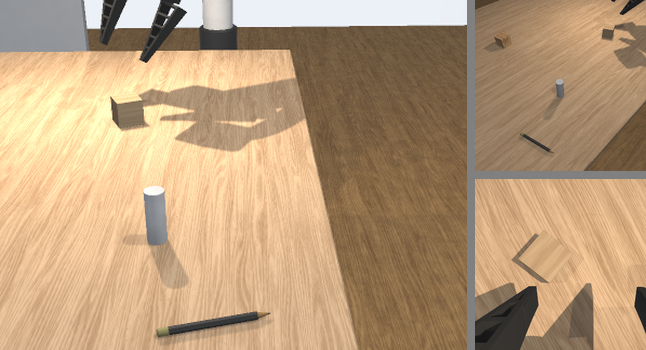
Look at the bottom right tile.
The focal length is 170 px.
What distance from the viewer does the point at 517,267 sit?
22.3 cm

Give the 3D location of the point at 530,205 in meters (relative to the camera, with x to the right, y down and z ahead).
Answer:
(-0.038, -0.077, 0.232)

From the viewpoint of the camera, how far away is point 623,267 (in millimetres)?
236

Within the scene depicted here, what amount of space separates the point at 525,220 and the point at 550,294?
10.0cm

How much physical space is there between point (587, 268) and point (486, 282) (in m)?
0.125

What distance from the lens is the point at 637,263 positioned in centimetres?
23.9

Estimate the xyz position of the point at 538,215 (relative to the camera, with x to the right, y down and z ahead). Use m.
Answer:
(-0.028, -0.064, 0.232)

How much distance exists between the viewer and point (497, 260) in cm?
22.2

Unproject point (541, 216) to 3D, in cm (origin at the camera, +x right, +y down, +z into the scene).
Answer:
(-2.4, -6.3, 23.2)

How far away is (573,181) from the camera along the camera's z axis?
0.241 meters

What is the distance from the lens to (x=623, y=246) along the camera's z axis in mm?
239

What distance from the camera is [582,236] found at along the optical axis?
235mm

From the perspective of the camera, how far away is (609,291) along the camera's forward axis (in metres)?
0.231

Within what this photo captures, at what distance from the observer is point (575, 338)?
0.221 metres
